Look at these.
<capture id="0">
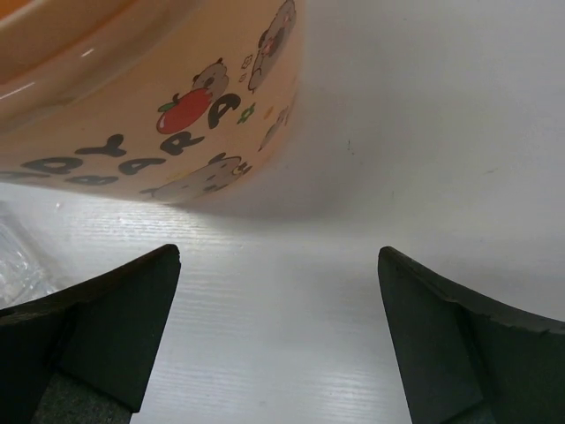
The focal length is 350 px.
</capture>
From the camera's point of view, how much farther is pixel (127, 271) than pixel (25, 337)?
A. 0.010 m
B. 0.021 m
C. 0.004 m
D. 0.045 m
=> D. 0.045 m
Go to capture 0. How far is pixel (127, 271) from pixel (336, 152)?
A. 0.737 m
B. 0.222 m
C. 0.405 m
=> B. 0.222 m
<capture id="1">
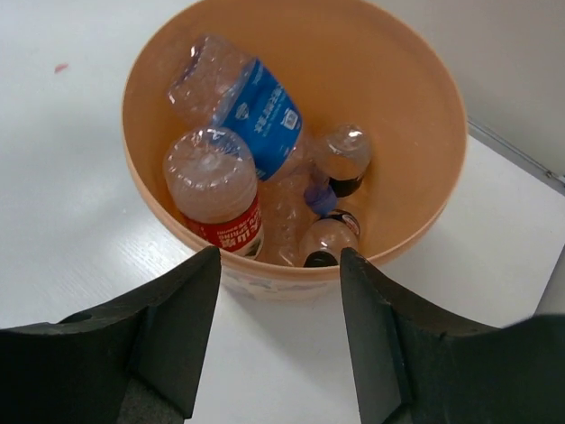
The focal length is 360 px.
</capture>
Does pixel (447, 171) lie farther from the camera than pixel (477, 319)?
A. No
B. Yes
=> A. No
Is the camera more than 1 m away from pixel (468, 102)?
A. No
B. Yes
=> A. No
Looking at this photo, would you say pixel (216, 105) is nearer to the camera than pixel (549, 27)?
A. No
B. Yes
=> B. Yes
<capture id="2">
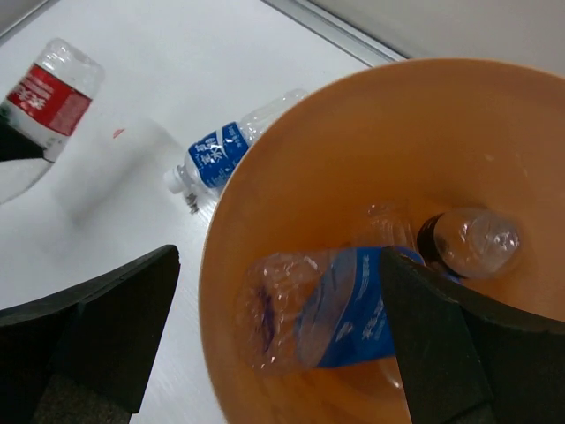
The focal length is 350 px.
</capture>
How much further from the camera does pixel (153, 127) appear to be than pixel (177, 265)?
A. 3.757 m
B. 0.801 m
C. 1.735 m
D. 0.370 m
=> D. 0.370 m
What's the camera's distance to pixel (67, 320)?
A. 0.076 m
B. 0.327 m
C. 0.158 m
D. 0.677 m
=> A. 0.076 m
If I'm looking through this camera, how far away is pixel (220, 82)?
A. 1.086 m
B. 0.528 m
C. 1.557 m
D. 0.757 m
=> B. 0.528 m
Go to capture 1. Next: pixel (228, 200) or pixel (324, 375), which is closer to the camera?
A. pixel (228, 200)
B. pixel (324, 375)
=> A. pixel (228, 200)
